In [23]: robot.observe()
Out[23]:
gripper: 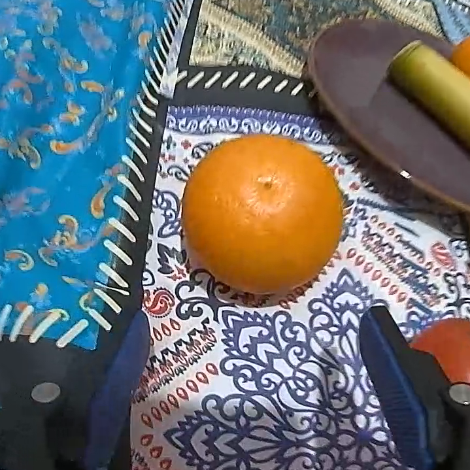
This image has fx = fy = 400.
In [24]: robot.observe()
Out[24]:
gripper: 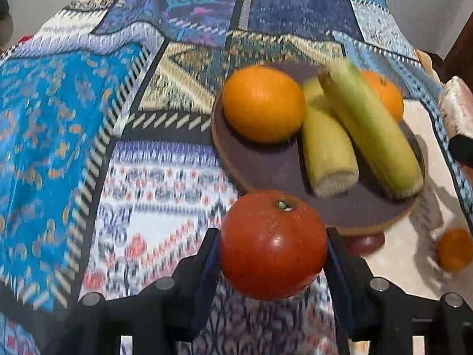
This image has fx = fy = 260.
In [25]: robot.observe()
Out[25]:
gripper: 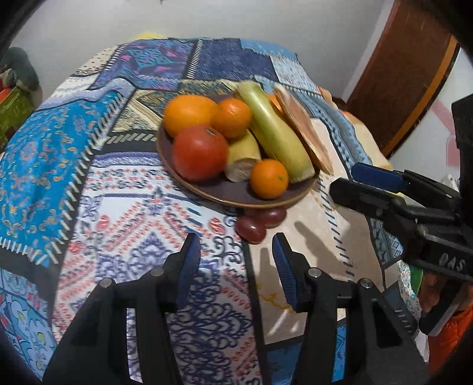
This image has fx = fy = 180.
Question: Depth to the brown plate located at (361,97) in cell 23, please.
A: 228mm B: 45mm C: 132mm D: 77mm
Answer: A

